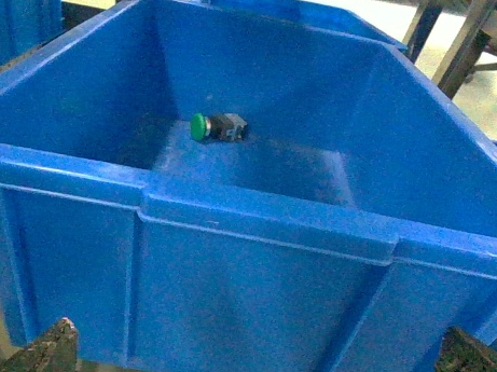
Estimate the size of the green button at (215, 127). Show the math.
True span ≈ 8.1 cm
Endpoints: (190, 127), (246, 127)
Span in pixels = 246 - 190 = 56 px
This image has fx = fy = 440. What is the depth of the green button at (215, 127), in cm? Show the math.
Depth = focal length · true span / span in pixels = 440 · 8.1 / 56 = 63.6 cm
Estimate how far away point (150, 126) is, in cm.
61.3
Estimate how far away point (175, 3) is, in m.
0.618
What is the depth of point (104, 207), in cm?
20.4
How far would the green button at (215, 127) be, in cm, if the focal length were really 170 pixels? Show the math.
Depth = focal length · true span / span in pixels = 170 · 8.1 / 56 = 24.6 cm
